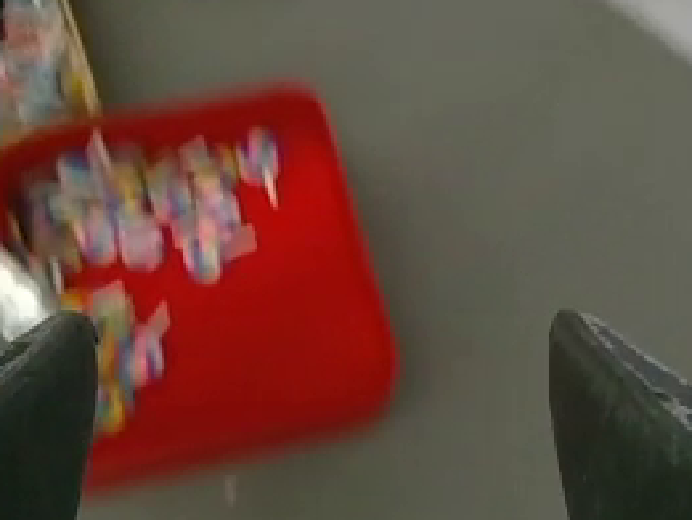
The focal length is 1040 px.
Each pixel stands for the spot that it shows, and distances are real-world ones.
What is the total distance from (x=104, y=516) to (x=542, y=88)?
36.4cm

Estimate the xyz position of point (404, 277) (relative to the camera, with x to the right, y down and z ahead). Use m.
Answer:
(0.033, 0.009, 0.594)

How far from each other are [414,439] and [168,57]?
28.9cm

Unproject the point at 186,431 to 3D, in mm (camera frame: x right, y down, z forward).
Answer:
(-82, 88, 545)

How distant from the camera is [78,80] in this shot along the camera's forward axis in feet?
2.064

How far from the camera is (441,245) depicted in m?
0.604

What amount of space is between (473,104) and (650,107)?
11.3cm

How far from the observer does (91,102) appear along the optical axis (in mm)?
620

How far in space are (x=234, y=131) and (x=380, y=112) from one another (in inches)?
3.85

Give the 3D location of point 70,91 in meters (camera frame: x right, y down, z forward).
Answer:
(-0.168, -0.103, 0.627)

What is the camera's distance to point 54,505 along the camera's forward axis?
134 mm

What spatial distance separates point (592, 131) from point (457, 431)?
0.213 m

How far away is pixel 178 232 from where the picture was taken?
59.1cm

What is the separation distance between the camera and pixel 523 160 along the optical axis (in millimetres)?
631

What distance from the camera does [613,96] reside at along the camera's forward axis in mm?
654

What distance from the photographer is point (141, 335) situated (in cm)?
56.2

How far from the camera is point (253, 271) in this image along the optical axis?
1.924 ft

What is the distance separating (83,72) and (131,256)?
128 mm
